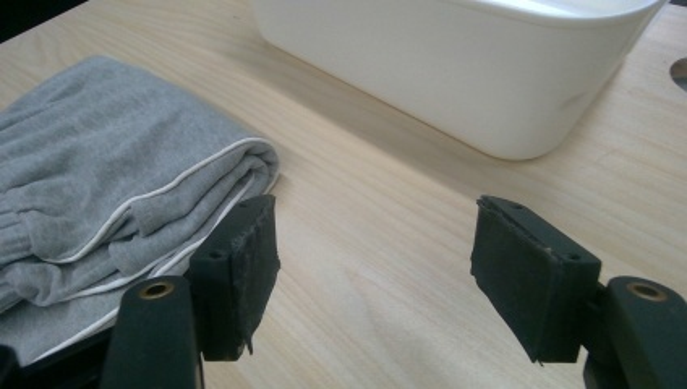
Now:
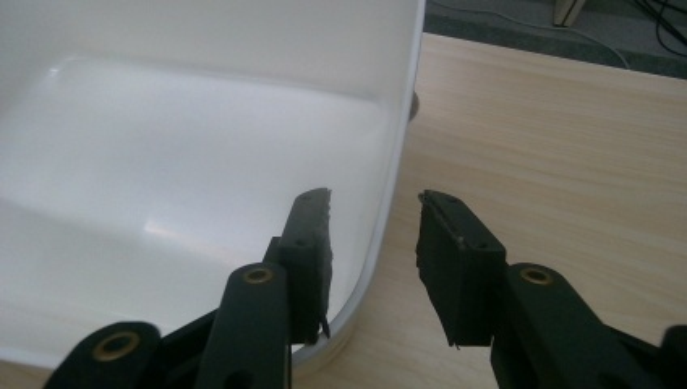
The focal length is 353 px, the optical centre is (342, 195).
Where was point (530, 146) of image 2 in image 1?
out of view
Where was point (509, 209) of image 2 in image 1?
out of view
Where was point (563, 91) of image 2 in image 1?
out of view
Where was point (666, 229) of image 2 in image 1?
out of view
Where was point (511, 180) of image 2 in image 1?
out of view
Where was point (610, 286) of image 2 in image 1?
out of view
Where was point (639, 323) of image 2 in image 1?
out of view
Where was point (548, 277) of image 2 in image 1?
on the gripper
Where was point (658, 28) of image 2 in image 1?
out of view
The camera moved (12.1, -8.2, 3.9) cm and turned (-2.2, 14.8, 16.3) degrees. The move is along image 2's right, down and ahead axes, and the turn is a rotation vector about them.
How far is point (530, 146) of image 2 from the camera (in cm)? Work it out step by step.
Same point in image 1: out of view, so can't triangulate
Depth ≈ 22.4 cm
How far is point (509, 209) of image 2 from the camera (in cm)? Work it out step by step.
Same point in image 1: out of view, so can't triangulate
Depth ≈ 20.1 cm
